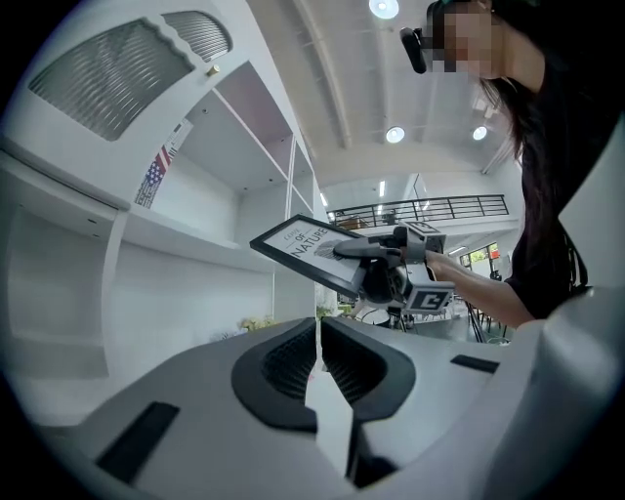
(1) In this picture, how far from the camera is the spot at pixel (352, 286)? I need it in cm.
Solution: From the viewpoint of this photo, the spot at pixel (352, 286) is 19.9 centimeters away.
(2) What's the camera's distance to the spot at pixel (444, 229)? I need it in cm.
Solution: In this image, the depth of the spot at pixel (444, 229) is roughly 361.2 centimeters.
(3) please estimate depth for the spot at pixel (267, 172)
I need it in cm.
Solution: The distance from the camera to the spot at pixel (267, 172) comes out to 48.8 centimeters.
(4) Tell me if the spot at pixel (338, 337) is nearer to the camera than 18 centimeters. Reply YES or NO.
Solution: YES
(5) The spot at pixel (308, 185) is how far from the camera? I need it in cm.
Solution: In camera coordinates, the spot at pixel (308, 185) has a depth of 87.2 centimeters.
